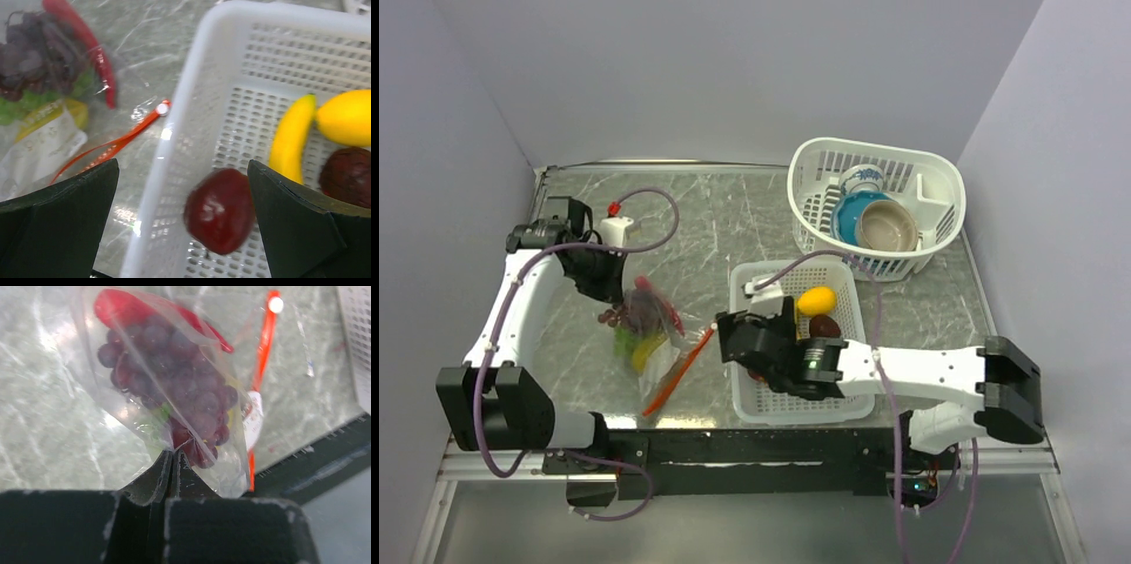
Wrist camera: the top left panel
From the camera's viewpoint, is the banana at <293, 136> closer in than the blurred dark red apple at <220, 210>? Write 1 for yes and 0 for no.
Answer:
0
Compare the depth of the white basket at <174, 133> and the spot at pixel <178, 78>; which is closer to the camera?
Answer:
The white basket at <174, 133>.
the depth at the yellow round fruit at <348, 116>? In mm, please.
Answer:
233 millimetres.
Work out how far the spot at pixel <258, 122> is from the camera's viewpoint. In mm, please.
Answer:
299 millimetres.
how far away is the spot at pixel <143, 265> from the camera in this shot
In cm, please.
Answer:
19.2 centimetres.
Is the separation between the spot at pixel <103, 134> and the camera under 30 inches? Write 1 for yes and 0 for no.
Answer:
1
